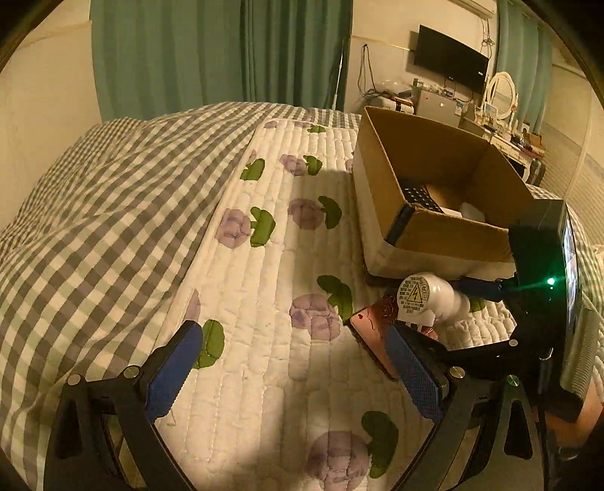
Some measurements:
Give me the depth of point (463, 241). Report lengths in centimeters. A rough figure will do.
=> Approximately 14 centimeters.
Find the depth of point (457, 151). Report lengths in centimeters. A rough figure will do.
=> I'd estimate 25 centimeters.
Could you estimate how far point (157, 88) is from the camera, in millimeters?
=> 759 millimeters or so.
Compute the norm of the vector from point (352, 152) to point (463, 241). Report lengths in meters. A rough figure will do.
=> My estimate is 0.26 meters.
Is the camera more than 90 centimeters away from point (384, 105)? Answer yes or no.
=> yes
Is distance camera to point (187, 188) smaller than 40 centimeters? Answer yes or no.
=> yes
